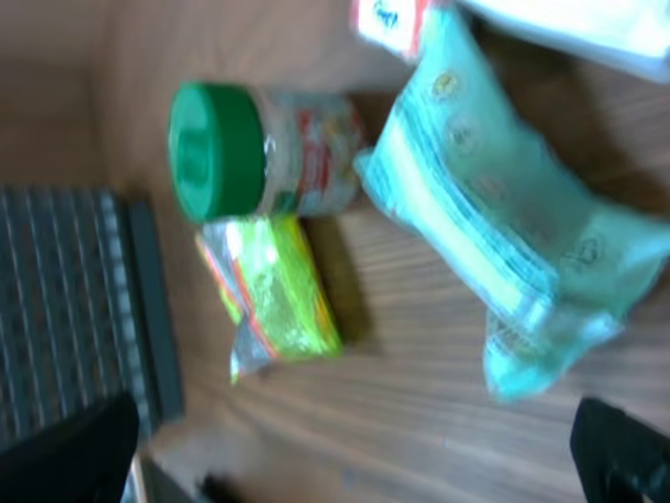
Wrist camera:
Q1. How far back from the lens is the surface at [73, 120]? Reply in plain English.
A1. From the lens, the surface at [73, 120] is about 90.8 cm away.

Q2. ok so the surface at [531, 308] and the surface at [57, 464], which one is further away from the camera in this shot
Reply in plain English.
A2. Of the surface at [531, 308] and the surface at [57, 464], the camera is farther from the surface at [531, 308].

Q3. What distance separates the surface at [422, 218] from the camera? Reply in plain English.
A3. As far as I can tell, the surface at [422, 218] is 14.4 cm from the camera.

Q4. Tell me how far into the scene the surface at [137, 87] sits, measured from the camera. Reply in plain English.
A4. Relative to the camera, the surface at [137, 87] sits at a depth of 66.9 cm.

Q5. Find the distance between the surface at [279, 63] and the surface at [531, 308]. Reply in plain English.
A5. The estimated distance from the surface at [531, 308] to the surface at [279, 63] is 25.8 cm.

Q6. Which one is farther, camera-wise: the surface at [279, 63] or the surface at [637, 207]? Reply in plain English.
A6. Looking at the surface at [279, 63] and the surface at [637, 207], the one further back is the surface at [279, 63].

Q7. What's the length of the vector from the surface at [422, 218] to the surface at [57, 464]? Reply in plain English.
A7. Between the surface at [422, 218] and the surface at [57, 464], the distance is 11.0 cm.

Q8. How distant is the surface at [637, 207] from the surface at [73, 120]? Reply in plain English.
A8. The vector from the surface at [73, 120] to the surface at [637, 207] has a length of 101.4 cm.

